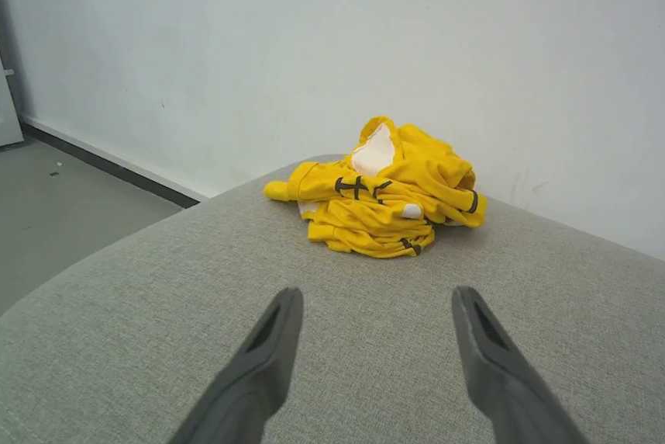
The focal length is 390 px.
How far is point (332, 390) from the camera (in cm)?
23.0
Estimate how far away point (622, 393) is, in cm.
24.9
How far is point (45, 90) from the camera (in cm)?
114.1
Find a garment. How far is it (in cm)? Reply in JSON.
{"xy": [382, 191], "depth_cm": 32.2}
